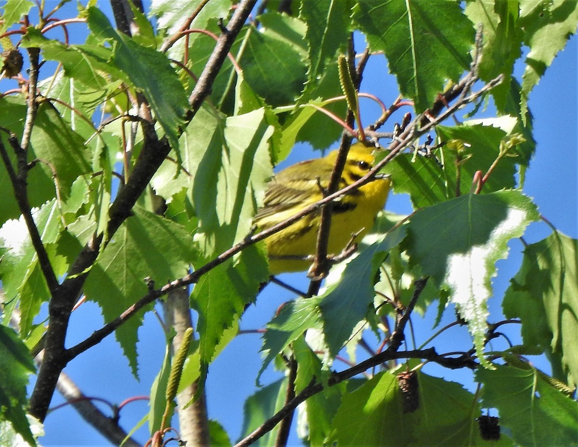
Can u tell how long the diagonal branch at pixel [274, 229] is
Answer in centimeters.
Answer: 25.1
Can u tell how long the green catkin at pixel [178, 365] is
Answer in centimeters.
Answer: 3.8
Which is closest to the camera between the diagonal branch at pixel [274, 229] and the tree branch at pixel [332, 187]?
Answer: diagonal branch
What is the true 3D distance from the tree branch at pixel [332, 187] to the green leaf at pixel [468, 248] in centimeters?
Answer: 13.0
